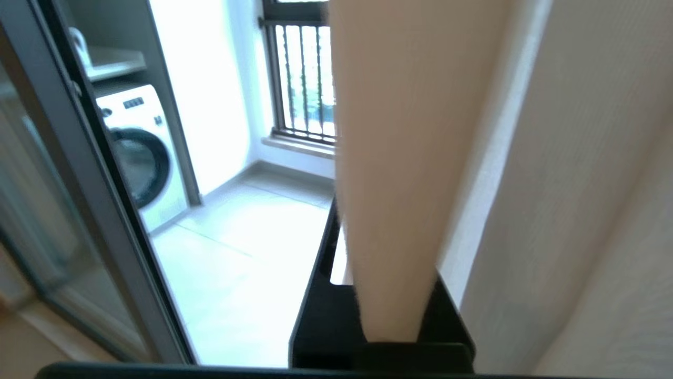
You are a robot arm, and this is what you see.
what depth is the point at (208, 359) at
(Unit: m) Roughly is fine.
1.4
How far away from the viewer does the point at (323, 200) sit? (Unit: m) Roughly is fine.
2.4
Please estimate how far the point at (208, 359) lies from the point at (323, 200). (Unit: m) Roughly is fine.
1.3
